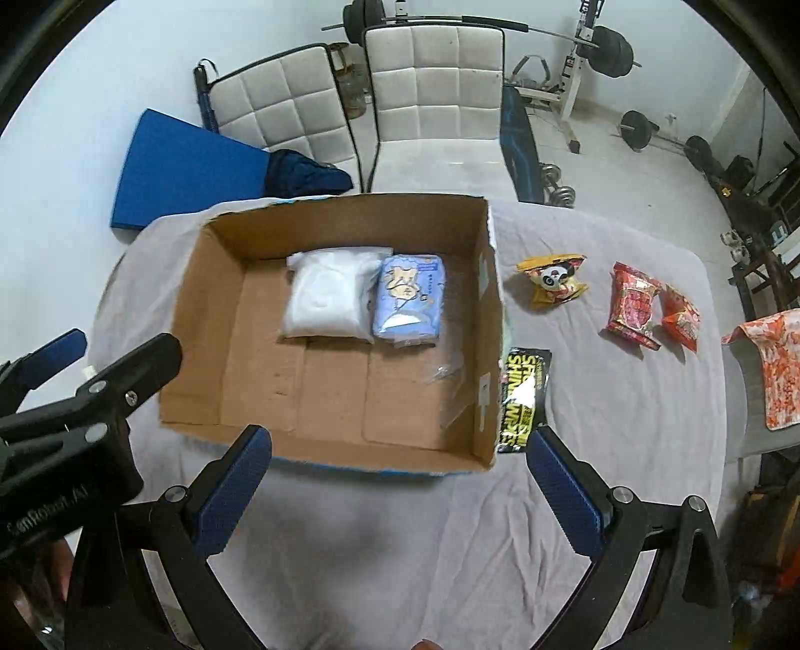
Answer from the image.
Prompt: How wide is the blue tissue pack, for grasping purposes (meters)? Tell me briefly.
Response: Approximately 0.070 metres.

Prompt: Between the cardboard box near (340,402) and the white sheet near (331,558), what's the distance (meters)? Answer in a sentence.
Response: It's about 0.188 metres.

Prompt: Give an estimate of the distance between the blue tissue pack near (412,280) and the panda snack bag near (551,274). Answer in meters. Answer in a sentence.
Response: The distance is about 0.156 metres.

